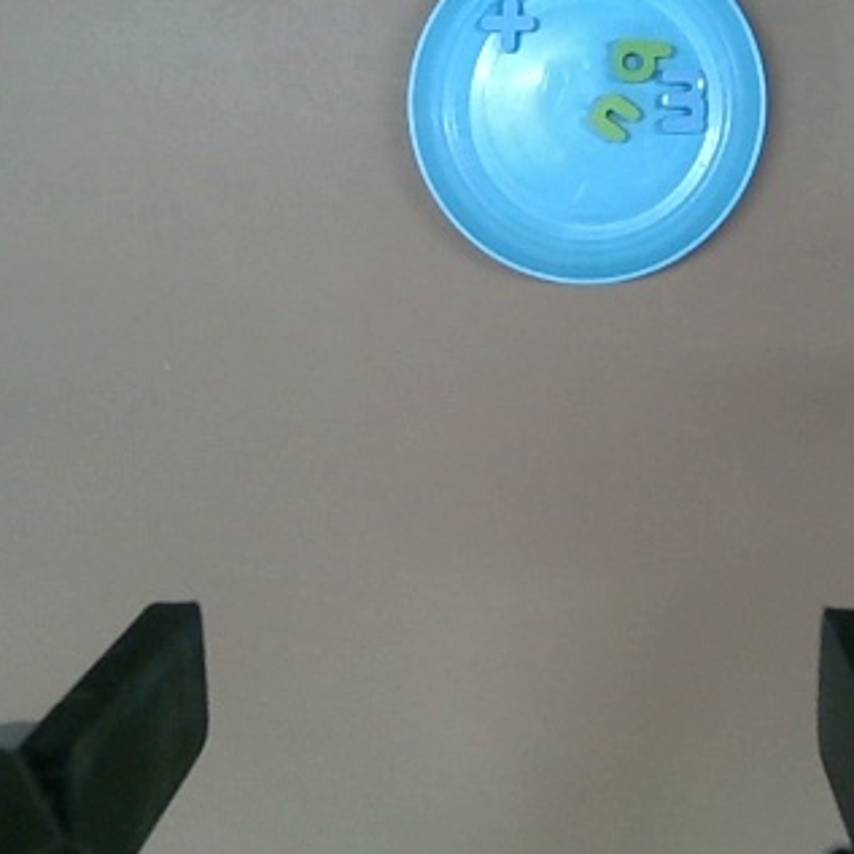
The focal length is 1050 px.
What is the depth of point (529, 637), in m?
0.655
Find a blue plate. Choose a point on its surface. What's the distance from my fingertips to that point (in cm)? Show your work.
Where the fingertips would meet: pixel (511, 667), depth ≈ 16.4 cm
Blue plate: pixel (588, 84), depth ≈ 59.7 cm
Forward = object depth − fingertip depth = 59.7 − 16.4 = 43.3 cm
Right of the fingertips ≈ 1.7 cm
Down from the fingertips ≈ -17.0 cm
Straight-line distance = √(forward² + right² + down²) = √(43.3² + 1.7² + (-17.0)²) = 46.5 cm
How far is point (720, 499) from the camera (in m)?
0.636
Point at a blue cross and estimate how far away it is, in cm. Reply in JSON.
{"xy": [505, 20], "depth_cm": 59.1}
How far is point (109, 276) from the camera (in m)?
0.633
